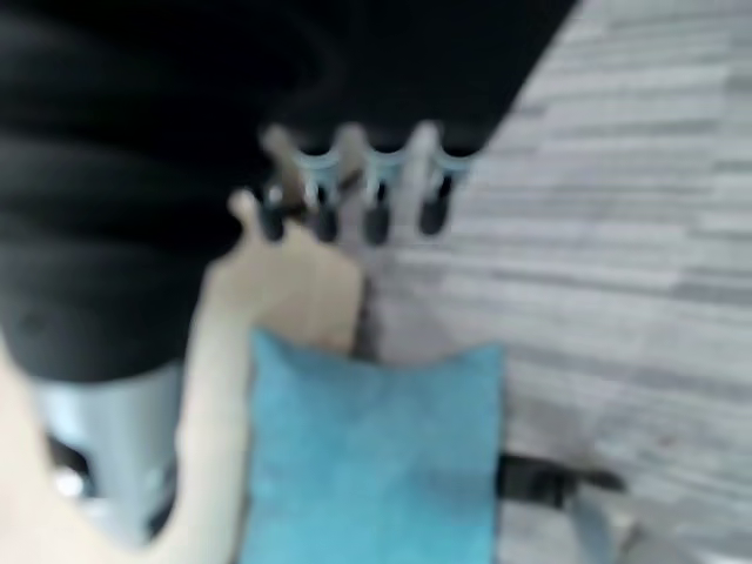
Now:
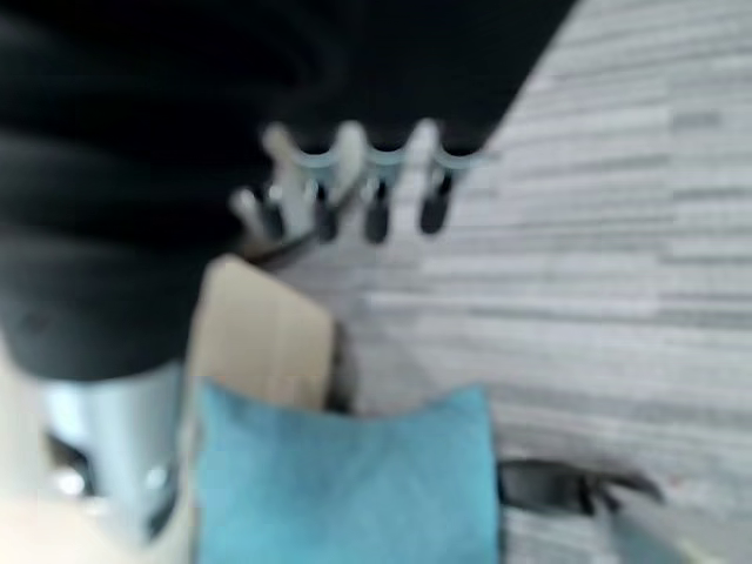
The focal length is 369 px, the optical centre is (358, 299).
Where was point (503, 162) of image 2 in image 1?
[543, 119]
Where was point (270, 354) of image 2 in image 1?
[305, 308]
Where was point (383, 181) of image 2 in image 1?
on the gripper
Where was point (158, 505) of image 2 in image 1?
on the gripper
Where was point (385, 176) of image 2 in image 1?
on the gripper
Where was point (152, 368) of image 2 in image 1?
on the gripper
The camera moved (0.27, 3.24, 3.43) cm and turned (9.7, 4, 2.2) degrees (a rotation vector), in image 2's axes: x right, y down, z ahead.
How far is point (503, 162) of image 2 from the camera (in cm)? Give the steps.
Match in image 1: (543, 119)
Lens distortion: small
Corrected for the turn = (543, 119) rotated by (-9.7, -4, -2.2) degrees = (496, 189)
Disparity in y = 189 − 162 = 27 px
Pixels from centre = 189 − 299 = -110 px
Depth = (focal length × move down − pixels from centre × move ahead) ÷ disparity = (369 × 3.24 − (-110) × 3.43) ÷ 27 = (1195.56 − (-377.3)) ÷ 27 = 1572.86 ÷ 27 = 58.3 cm
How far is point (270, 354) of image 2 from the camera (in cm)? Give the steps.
Match in image 1: (305, 308)
Lens distortion: small
Corrected for the turn = (305, 308) rotated by (-9.7, -4, -2.2) degrees = (279, 375)
Disparity in y = 375 − 354 = 21 px
Pixels from centre = 375 − 299 = 76 px
Depth = (focal length × move down − pixels from centre × move ahead) ÷ disparity = (369 × 3.24 − 76 × 3.43) ÷ 21 = (1195.56 − 260.68) ÷ 21 = 934.88 ÷ 21 = 44.5 cm
